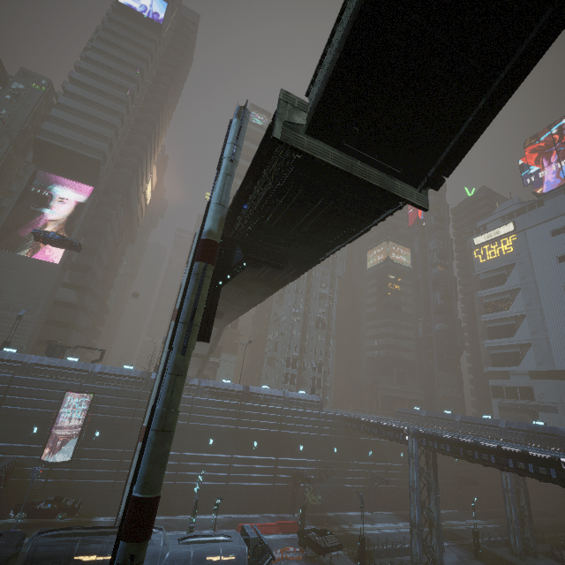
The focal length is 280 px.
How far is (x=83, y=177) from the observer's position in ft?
154

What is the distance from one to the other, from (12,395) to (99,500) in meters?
13.7

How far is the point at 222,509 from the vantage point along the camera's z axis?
32.7 m

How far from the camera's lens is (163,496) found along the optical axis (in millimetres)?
30766

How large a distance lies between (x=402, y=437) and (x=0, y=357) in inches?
1710

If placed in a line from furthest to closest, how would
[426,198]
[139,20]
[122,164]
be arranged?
[139,20]
[122,164]
[426,198]

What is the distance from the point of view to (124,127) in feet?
175

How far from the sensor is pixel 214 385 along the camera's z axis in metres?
36.6

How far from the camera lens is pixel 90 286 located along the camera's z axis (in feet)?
150

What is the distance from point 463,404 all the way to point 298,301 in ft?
161

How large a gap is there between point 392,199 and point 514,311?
69.7 metres

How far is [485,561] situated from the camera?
30.0m

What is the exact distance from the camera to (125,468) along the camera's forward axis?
98.4ft

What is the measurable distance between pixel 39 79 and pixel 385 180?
71.0 metres

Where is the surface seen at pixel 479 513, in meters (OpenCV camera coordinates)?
(31.60, 36.98, 45.25)

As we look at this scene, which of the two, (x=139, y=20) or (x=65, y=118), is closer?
(x=65, y=118)

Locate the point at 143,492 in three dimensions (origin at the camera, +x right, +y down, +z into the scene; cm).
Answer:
(-423, 637, 859)

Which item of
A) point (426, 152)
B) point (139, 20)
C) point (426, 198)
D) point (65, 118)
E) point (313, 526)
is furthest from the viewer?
point (139, 20)

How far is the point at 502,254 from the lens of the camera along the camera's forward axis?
66.2 meters

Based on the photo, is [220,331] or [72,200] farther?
[72,200]

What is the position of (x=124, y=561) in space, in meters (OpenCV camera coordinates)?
(-4.47, 7.89, 7.98)

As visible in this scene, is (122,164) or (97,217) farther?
(122,164)

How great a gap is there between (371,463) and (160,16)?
92.1 meters
